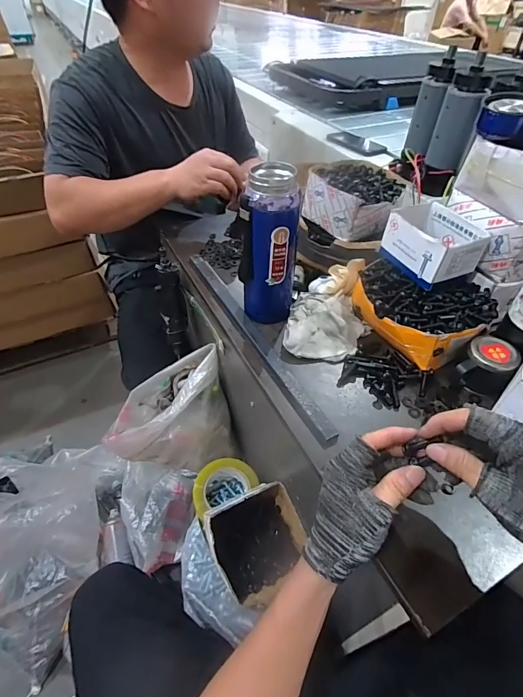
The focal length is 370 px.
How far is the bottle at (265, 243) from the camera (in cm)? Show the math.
Opposite edges: (271, 161), (267, 324)
True size parallel to the image plane ≈ 23.8 cm
Size in pixels = √((271 − 267)² + (324 − 161)²) = 163 px
Depth = focal length × true size ÷ size in pixels = 370 × 23.8 ÷ 163 = 54.0 cm
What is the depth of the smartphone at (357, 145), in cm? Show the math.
Opposite edges: (329, 133), (381, 154)
True size parallel to the image plane ≈ 15.6 cm
Size in pixels = √((381 − 329)² + (154 − 133)²) = 56 px
Depth = focal length × true size ÷ size in pixels = 370 × 15.6 ÷ 56 = 103.1 cm
